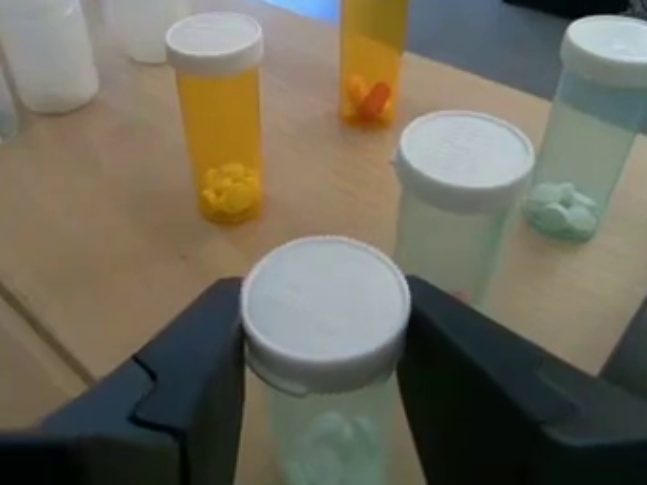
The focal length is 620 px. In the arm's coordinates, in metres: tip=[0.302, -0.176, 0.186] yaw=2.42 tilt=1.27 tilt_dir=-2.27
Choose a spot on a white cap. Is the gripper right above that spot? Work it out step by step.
White cap: at (327, 310)
Going straight down, the gripper lands at: (327, 301)
Gap right in the picture ≈ -0.001 m
Gap up in the picture ≈ -0.013 m
Picture right, in the arm's axes = (cos(yaw), sin(yaw)) = (cos(2.42), sin(2.42)) = (-0.751, 0.661)
Picture up, in the arm's axes = (-sin(yaw), cos(yaw)) = (-0.661, -0.751)
Move = gap right * picture right + gap up * picture up = -0.001 * (-0.751, 0.661) + (-0.013) * (-0.661, -0.751) = (0.009, 0.009) m
New position = tip + move = (0.302, -0.176) + (0.009, 0.009) = (0.311, -0.167) m
Length of the move = sqrt(0.009^2 + 0.009^2) = 0.013 m
Lined up (within 0.02 m)? 0.013 < 0.02, so yes
